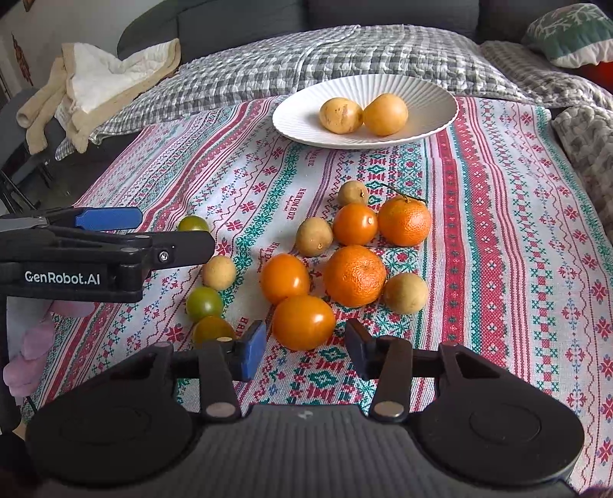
Camera-to-surface at x=241, y=287 range?
Answer:
0.209 m
Looking at this photo, what's the depth of the surface at x=302, y=316?
Answer:
0.137 m
Tell me the distance from the viewpoint to the surface at x=200, y=154.
Answer:
0.350 m
Tell me the distance between the surface at x=488, y=317 and the surface at x=327, y=140.
Answer:
0.222 m
